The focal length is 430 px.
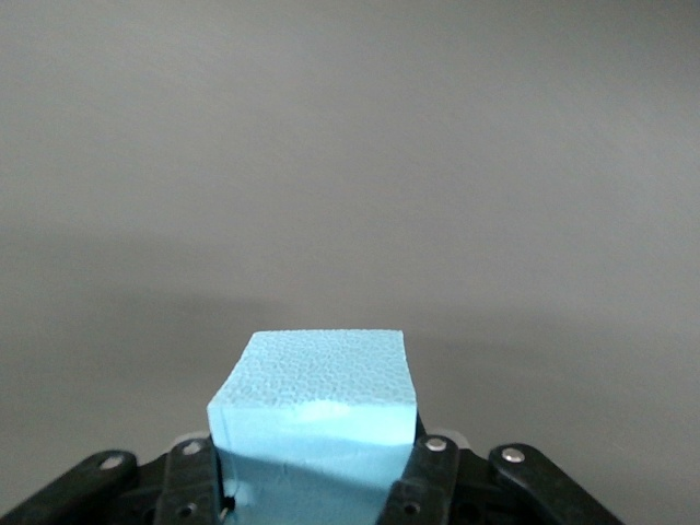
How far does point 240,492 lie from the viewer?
11.8 cm

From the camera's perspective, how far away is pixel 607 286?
0.993ft

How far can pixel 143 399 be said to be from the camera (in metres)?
0.336

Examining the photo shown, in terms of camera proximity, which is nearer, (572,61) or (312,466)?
(312,466)

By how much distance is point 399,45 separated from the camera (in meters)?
0.283

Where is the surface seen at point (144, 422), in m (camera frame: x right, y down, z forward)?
(-0.168, 0.126, 0.340)

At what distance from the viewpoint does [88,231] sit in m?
0.316

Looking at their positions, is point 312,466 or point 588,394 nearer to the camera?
point 312,466

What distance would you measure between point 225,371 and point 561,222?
0.893ft

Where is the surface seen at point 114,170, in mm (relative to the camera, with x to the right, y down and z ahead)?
(-174, -71, 307)

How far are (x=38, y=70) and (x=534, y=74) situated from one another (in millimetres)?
345

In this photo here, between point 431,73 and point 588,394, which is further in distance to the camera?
point 588,394

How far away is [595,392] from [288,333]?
0.873ft

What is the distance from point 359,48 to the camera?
0.935 feet

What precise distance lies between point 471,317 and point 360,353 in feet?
0.611

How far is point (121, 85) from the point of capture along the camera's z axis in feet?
0.973

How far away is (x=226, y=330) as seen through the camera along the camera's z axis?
0.323m

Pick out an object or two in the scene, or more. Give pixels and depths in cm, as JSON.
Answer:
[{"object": "blue block", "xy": [314, 410], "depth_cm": 11.6}]
